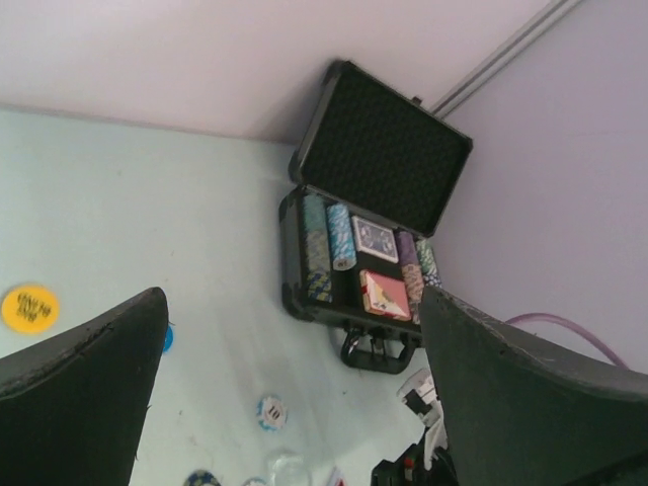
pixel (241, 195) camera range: 68.1 centimetres
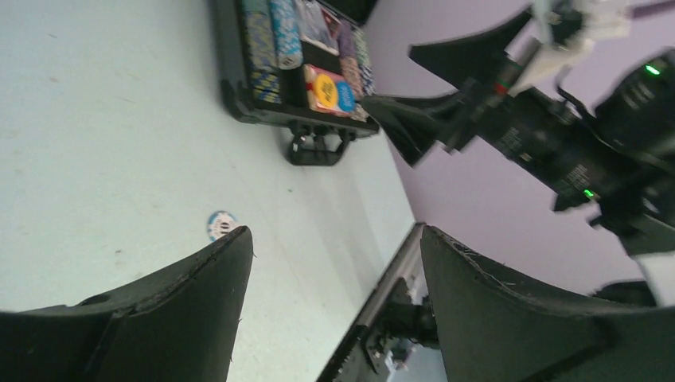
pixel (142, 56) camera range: 35.8 centimetres
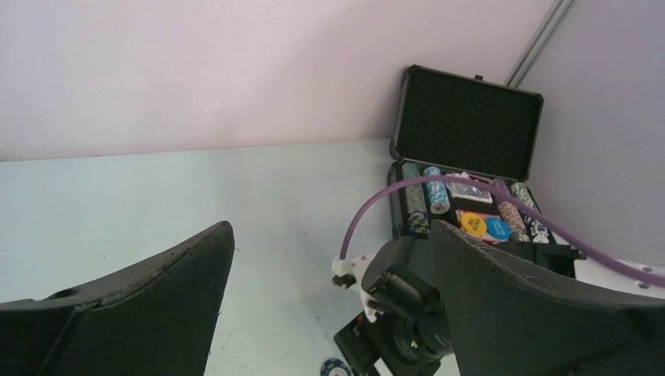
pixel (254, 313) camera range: 49.8 centimetres
